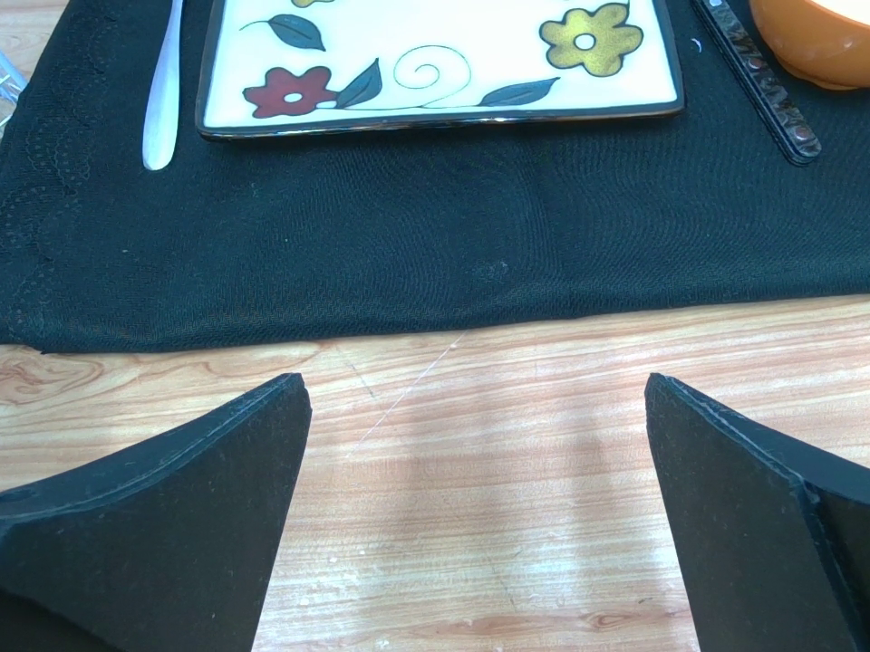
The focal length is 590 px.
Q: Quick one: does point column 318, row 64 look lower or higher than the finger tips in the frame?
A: higher
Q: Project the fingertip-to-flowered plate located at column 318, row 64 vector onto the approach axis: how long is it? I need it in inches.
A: roughly 7.3 inches
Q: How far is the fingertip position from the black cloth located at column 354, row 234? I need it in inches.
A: roughly 4.4 inches
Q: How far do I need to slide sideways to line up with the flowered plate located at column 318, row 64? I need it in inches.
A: left: 2.9 inches
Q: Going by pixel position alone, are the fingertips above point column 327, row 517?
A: yes
